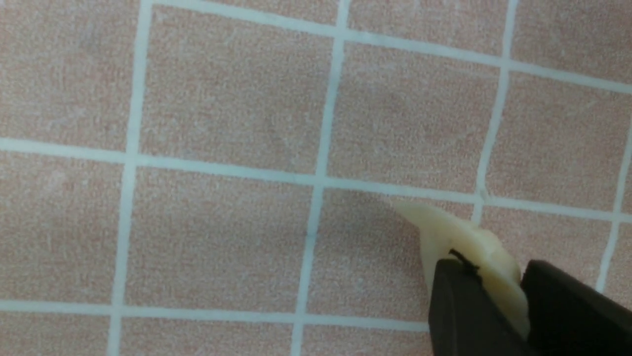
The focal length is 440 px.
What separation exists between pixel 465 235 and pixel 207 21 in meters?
0.088

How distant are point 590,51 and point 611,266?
0.225 feet

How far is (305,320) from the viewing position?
0.127 m

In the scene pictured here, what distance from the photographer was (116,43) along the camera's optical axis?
0.109 metres

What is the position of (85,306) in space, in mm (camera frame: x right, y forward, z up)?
(-60, 116, -32)

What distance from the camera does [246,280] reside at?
0.123 metres

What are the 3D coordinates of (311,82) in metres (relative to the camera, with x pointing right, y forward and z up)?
(-0.002, 0.119, 0.027)

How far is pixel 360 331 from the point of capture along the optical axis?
0.131m

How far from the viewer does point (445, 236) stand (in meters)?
0.126

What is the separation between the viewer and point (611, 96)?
0.452 feet

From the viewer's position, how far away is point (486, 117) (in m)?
0.130

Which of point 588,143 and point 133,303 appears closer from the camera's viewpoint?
point 133,303

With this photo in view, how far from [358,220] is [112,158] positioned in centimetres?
6.7

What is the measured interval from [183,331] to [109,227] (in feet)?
0.112

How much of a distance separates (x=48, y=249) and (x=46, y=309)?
1.6 centimetres

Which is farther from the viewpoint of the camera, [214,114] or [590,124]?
[590,124]

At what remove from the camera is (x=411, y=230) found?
13.0cm

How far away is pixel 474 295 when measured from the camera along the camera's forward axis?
0.097 m

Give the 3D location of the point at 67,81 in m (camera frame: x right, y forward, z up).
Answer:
(-0.061, 0.108, 0.025)

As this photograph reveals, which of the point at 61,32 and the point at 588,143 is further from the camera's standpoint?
the point at 588,143

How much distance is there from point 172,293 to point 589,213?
0.420 feet
